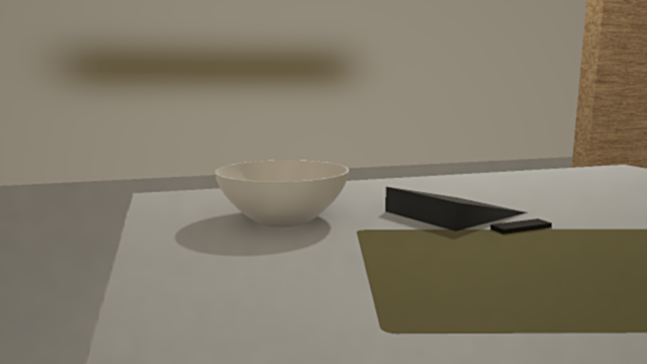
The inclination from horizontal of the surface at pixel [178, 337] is 0°.
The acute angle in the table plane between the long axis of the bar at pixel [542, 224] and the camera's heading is 68°.
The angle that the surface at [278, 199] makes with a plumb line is 28°.
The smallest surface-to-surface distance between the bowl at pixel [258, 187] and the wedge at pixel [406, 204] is 5.1 centimetres.
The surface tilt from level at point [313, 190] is 71°.
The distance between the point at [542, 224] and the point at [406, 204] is 13.7 centimetres.
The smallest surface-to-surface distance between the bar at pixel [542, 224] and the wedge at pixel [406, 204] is 1.6 centimetres.
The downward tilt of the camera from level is 11°.
